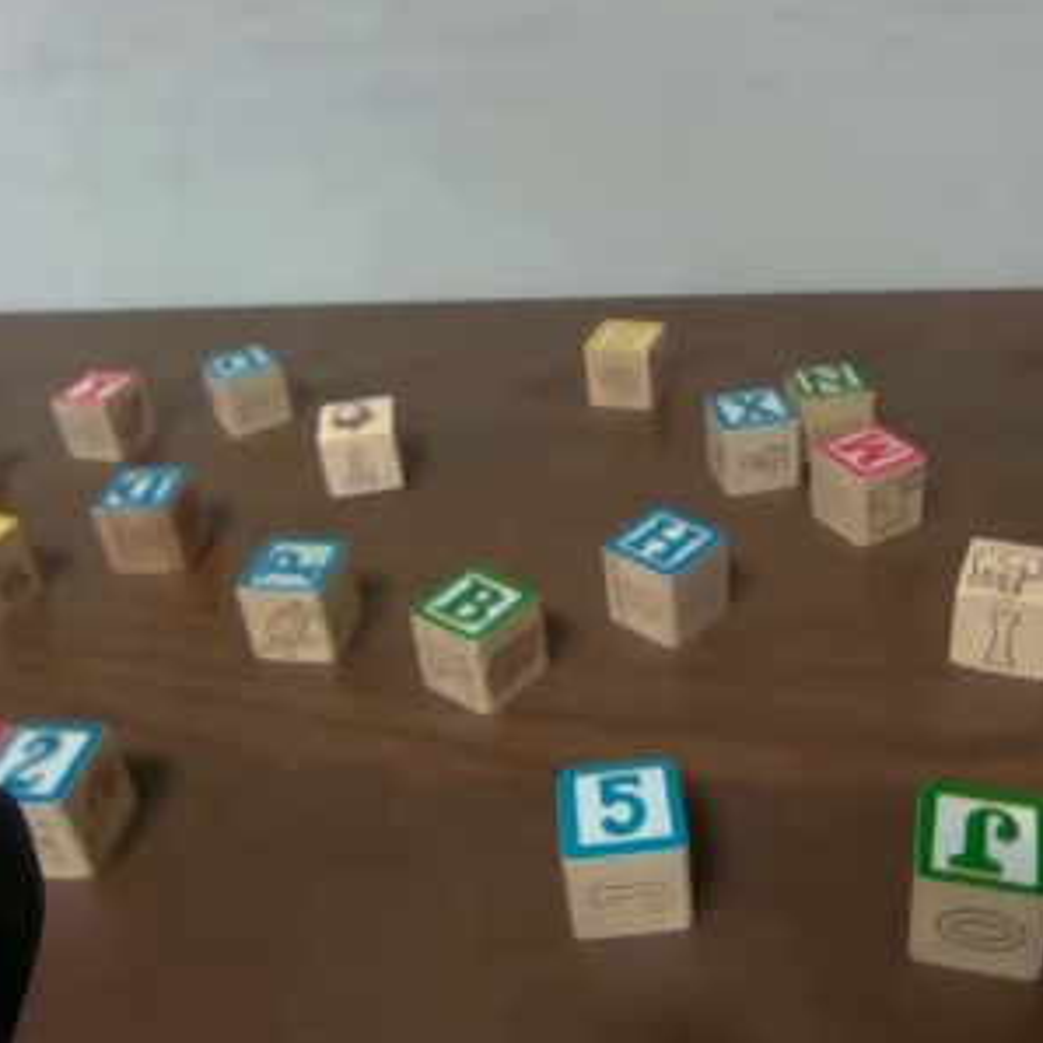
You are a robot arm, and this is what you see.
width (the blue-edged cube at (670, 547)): 39 millimeters
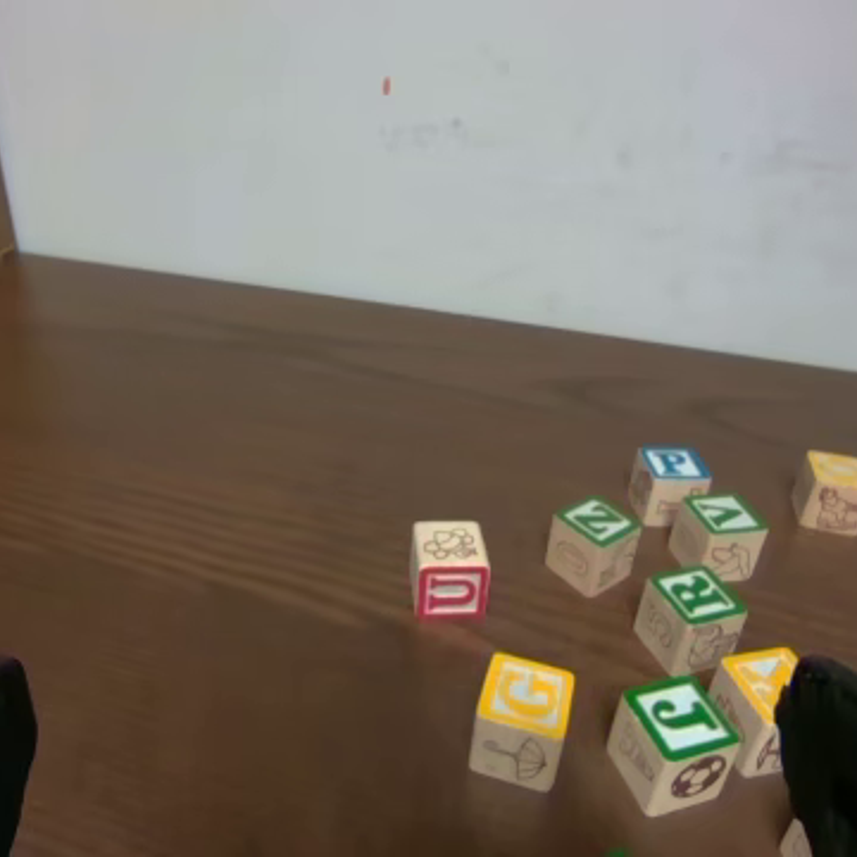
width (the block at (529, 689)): 30 millimeters
